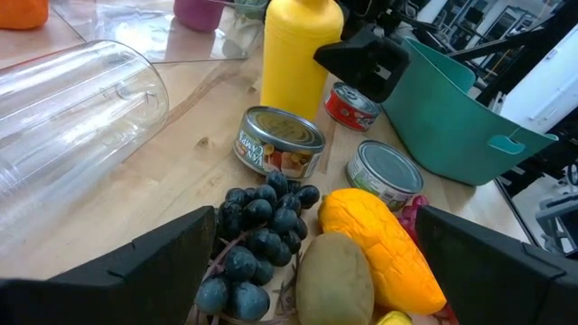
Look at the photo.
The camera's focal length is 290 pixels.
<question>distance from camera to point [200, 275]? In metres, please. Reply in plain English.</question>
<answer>It's 0.094 metres away.</answer>
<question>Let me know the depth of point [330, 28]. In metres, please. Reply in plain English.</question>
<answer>About 0.284 metres.</answer>
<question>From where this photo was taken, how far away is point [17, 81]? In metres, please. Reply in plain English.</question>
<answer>That's 0.154 metres.</answer>
